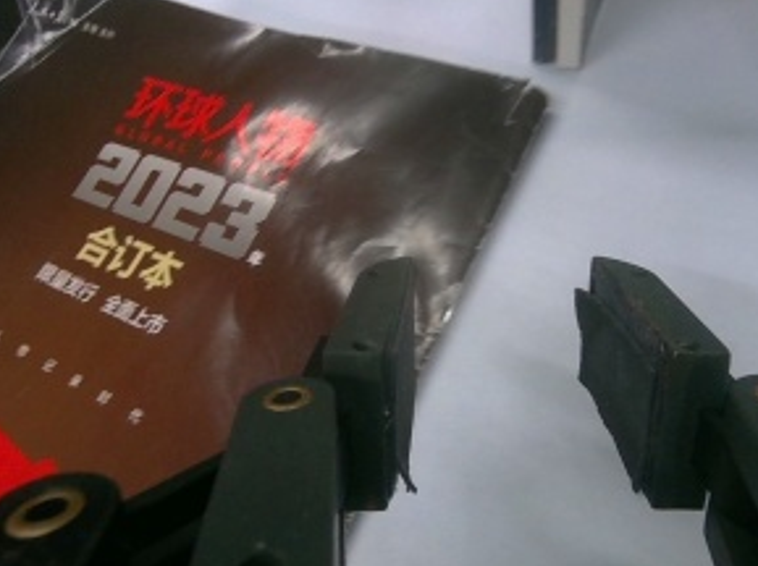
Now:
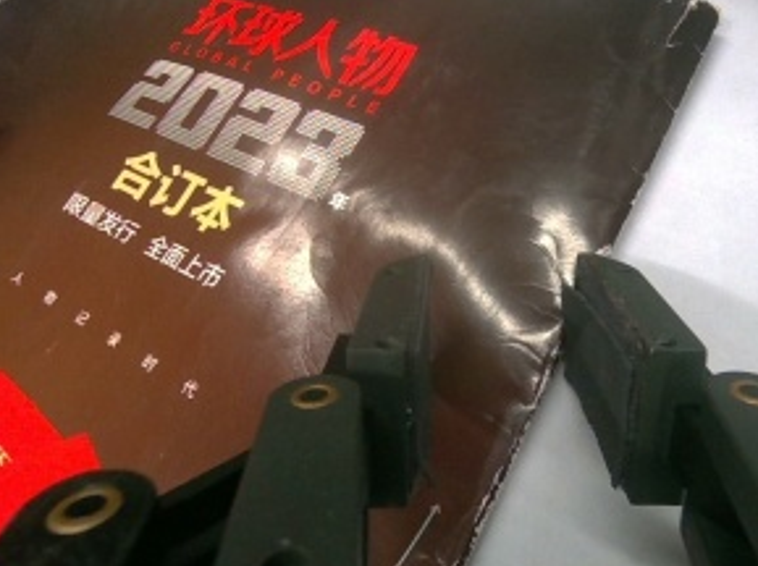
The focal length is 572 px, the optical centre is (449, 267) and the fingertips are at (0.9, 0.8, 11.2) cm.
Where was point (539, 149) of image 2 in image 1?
[409, 208]
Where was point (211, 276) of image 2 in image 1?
[155, 325]
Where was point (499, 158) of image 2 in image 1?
[379, 217]
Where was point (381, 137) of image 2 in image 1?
[289, 204]
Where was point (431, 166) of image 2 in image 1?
[328, 226]
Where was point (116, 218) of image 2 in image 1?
[79, 282]
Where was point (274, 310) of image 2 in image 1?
[205, 349]
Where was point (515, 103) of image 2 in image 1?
[391, 173]
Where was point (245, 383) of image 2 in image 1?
[181, 409]
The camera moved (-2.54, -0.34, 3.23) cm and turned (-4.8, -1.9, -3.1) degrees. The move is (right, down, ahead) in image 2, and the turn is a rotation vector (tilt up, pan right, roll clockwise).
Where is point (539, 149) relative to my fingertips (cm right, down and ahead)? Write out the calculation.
Same point in image 1: (409, 208)
Lens distortion: small
With the camera's turn undone = (409, 208) rotated by (4.8, 1.9, 3.1) degrees = (432, 158)
Shift in x = 432 - 539 = -107 px
Pixels from centre = 432 - 449 = -17 px
Depth = (focal length · move right - pixels from centre · move ahead) / shift = (572 · (-2.54) - (-17) · 3.23) / (-107) = (-1452.88 - (-54.91)) / (-107) = -1397.97 / (-107) = 13.1 cm
Right of the camera = (x - centre x) · depth / focal length = (539 - 449) · 13.1 / 572 = 2.1 cm
Down from the camera = (y - centre y) · depth / focal length = (149 - 267) · 13.1 / 572 = -2.7 cm
From the fingertips = (right, down, depth) - fingertips = (2.1, -2.7, 13.1) - (0.9, 0.8, 11.2) = (1.2, -3.5, 1.9) cm
Would the fingertips close on that exact spot? no
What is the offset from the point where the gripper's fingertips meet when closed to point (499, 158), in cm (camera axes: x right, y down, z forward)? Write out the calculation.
Same point in image 1: (379, 217)
Lens distortion: small
With the camera's turn undone = (379, 217) rotated by (4.8, 1.9, 3.1) degrees = (402, 165)
Shift in x = 402 - 499 = -97 px
Pixels from centre = 402 - 449 = -47 px
Depth = (focal length · move right - pixels from centre · move ahead) / shift = (572 · (-2.54) - (-47) · 3.23) / (-97) = (-1452.88 - (-151.81)) / (-97) = -1301.07 / (-97) = 13.4 cm
Right of the camera = (x - centre x) · depth / focal length = (499 - 449) · 13.4 / 572 = 1.2 cm
Down from the camera = (y - centre y) · depth / focal length = (158 - 267) · 13.4 / 572 = -2.6 cm
From the fingertips = (right, down, depth) - fingertips = (1.2, -2.6, 13.4) - (0.9, 0.8, 11.2) = (0.3, -3.4, 2.2) cm
Would the fingertips close on that exact spot? no
